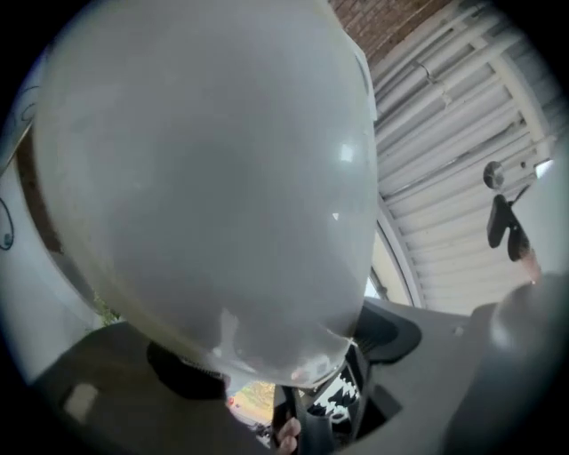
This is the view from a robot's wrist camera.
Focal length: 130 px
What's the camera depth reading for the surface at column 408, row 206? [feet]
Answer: 3.8 feet
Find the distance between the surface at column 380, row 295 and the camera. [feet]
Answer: 4.6 feet
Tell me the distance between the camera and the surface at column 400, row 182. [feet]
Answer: 3.7 feet
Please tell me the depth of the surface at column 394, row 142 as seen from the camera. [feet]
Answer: 3.2 feet
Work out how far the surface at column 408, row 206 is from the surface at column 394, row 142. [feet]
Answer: 2.3 feet
